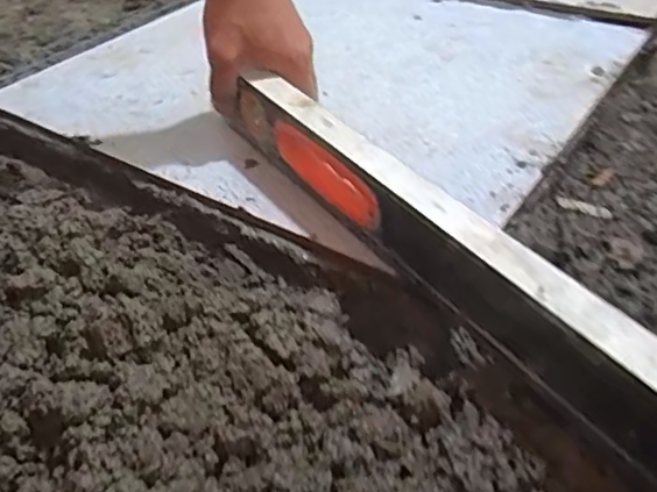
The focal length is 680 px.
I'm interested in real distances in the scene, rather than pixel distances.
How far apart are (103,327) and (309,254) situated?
0.509 feet

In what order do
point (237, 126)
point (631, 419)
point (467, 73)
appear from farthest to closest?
point (467, 73)
point (237, 126)
point (631, 419)

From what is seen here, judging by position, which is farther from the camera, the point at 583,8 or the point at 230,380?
the point at 583,8

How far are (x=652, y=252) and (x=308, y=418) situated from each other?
0.281 meters

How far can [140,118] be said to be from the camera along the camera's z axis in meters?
0.597

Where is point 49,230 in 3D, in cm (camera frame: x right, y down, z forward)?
(-18.8, -1.0, 43.6)

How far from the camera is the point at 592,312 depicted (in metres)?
0.328

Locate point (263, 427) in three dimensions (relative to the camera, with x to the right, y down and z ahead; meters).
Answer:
(-0.035, 0.092, 0.355)

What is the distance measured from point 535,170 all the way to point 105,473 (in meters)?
0.373

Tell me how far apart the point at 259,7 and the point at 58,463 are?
13.10 inches

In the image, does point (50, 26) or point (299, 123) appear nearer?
point (299, 123)

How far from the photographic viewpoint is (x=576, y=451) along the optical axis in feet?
1.146

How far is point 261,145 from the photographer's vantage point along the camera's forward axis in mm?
544

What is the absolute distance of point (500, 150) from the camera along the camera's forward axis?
1.829 ft

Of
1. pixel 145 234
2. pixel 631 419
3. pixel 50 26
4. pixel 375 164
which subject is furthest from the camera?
pixel 50 26

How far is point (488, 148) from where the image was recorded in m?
0.559

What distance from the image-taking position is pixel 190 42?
0.735 meters

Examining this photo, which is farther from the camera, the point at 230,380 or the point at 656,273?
the point at 656,273

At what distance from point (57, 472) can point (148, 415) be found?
0.052 m

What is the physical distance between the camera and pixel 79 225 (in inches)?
17.43

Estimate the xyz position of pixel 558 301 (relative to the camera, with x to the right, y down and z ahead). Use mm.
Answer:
(104, 25, 332)

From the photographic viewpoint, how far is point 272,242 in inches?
18.78
